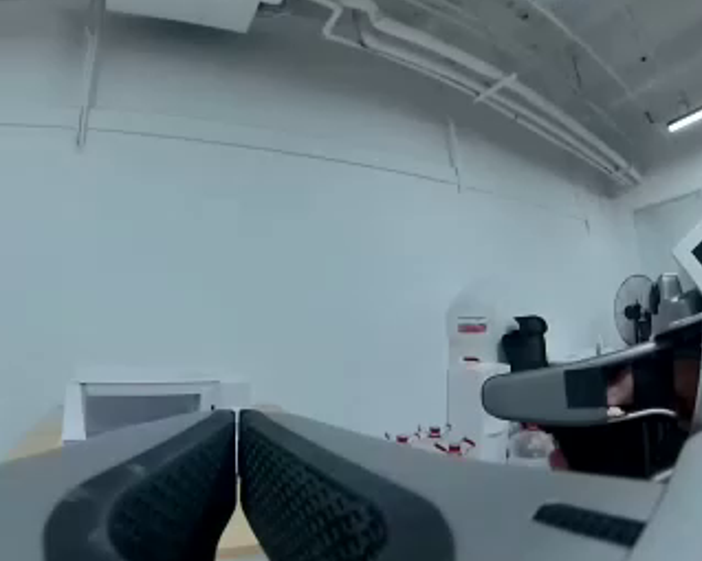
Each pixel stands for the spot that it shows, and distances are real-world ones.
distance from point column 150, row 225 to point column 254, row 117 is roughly 3 feet
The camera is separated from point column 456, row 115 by 10 feet.
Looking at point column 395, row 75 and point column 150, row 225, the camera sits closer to point column 150, row 225.
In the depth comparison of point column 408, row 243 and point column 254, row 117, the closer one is point column 254, row 117.
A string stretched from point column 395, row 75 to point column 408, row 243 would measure 5 feet.
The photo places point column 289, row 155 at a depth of 7 feet.
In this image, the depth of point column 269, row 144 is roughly 7 feet.
